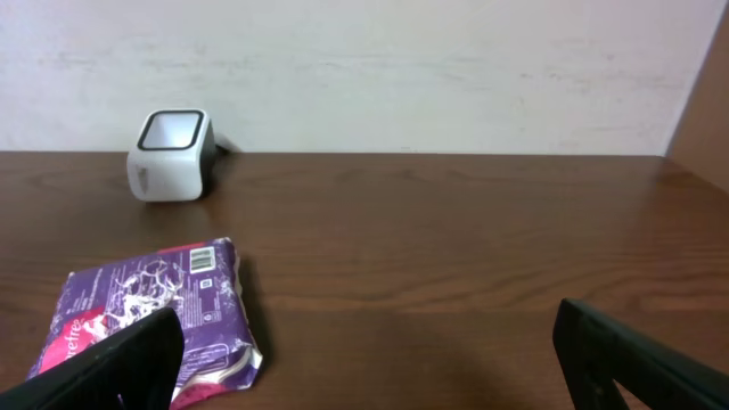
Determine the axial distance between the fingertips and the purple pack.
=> 147 millimeters
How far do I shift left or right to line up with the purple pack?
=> 129 millimeters to the left
